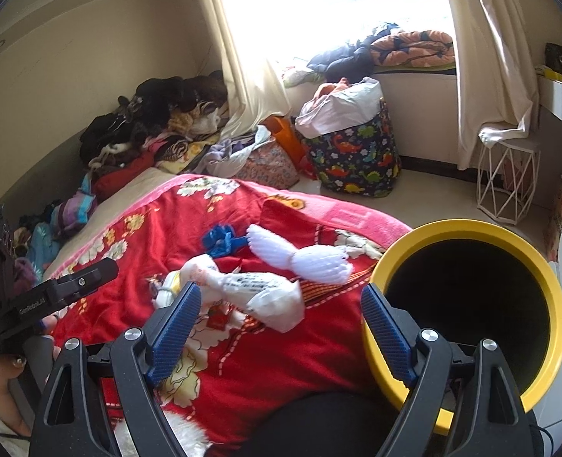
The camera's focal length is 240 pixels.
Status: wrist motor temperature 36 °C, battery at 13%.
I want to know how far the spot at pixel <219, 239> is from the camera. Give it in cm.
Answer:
39.1 centimetres or so.
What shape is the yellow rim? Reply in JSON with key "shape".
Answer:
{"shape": "round"}
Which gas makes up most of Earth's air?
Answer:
Nitrogen
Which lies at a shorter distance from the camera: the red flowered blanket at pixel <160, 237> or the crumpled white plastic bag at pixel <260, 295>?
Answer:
Should be the crumpled white plastic bag.
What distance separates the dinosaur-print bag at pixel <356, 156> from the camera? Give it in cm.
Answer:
Approximately 110.7 centimetres.
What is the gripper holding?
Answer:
The gripper isn't holding anything.
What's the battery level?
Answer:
The battery is at 13%.
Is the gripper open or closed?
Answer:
Open
